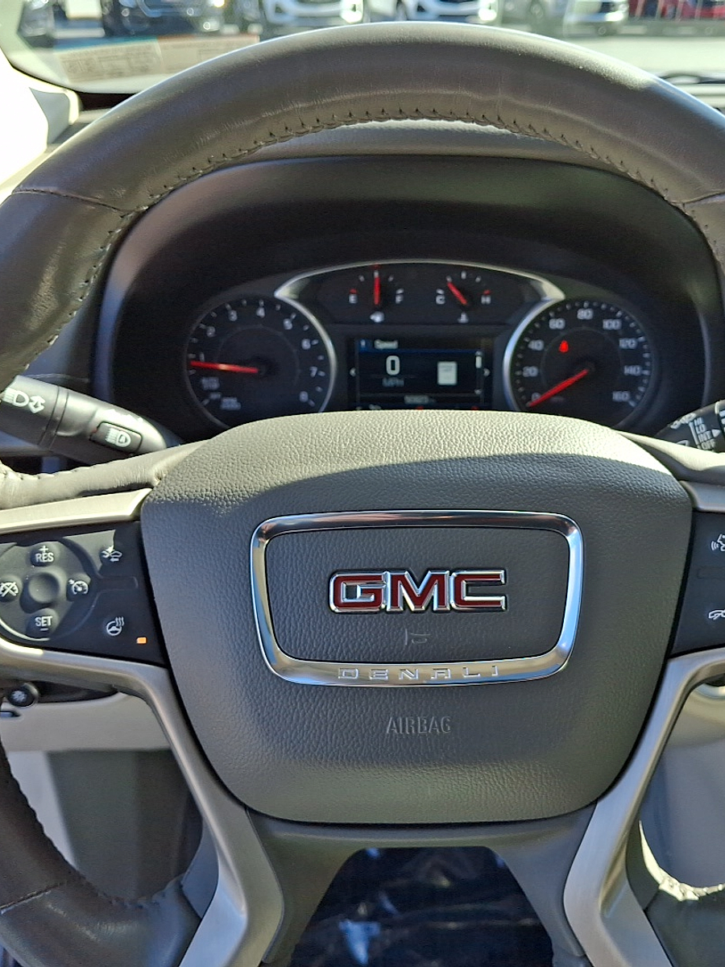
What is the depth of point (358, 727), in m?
0.32
